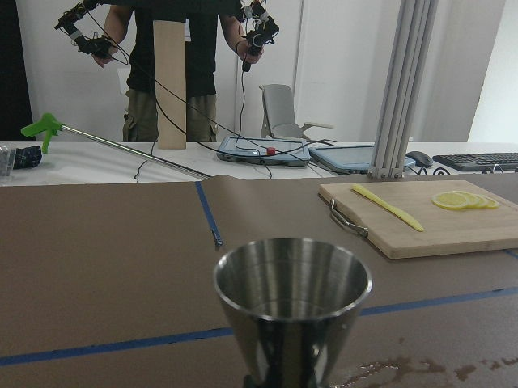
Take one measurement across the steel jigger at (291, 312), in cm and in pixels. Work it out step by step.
Physical size: about 6.1 cm
Endpoints: (224, 312), (358, 312)
Apparent size = 358 - 224 = 134 px
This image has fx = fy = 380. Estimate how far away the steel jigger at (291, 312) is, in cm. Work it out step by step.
Depth = focal length * physical size / apparent size = 380 * 6.1 / 134 = 17.3 cm
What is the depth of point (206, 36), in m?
1.607
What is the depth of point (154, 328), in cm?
34.8
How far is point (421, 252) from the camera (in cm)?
49.6
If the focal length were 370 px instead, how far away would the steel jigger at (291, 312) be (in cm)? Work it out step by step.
Depth = focal length * physical size / apparent size = 370 * 6.1 / 134 = 16.8 cm
